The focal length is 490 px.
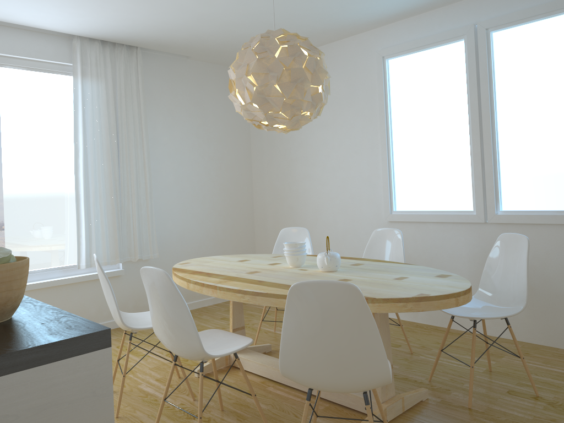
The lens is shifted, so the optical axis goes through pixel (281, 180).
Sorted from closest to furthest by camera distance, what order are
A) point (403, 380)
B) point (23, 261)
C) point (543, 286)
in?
point (23, 261), point (403, 380), point (543, 286)

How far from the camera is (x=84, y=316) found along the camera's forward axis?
441 centimetres

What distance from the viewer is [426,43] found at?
415 centimetres

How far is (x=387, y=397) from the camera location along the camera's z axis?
2.58 meters

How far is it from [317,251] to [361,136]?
4.31 feet

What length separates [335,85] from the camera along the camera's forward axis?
4.93 meters

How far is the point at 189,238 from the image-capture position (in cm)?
522

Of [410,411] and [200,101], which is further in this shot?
[200,101]

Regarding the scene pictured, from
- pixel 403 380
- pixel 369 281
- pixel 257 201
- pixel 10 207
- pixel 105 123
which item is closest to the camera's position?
pixel 369 281

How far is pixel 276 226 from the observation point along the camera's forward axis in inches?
220

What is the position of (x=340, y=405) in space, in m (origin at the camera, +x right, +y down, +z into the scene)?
(0.33, 1.27, 2.75)

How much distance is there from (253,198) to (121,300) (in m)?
1.94

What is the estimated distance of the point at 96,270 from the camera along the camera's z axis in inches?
180

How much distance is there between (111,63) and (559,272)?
4.20 metres

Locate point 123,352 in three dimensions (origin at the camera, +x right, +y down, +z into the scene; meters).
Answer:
(-1.26, 1.36, 3.88)

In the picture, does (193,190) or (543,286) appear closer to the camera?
(543,286)

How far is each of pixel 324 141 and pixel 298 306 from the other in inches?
134

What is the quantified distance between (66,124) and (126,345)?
2.05 meters

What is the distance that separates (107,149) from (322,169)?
2128 mm

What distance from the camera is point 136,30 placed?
170 inches

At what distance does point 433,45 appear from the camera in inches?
162

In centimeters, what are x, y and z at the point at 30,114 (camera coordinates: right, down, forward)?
(-220, -58, 425)

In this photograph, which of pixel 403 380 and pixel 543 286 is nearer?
pixel 403 380
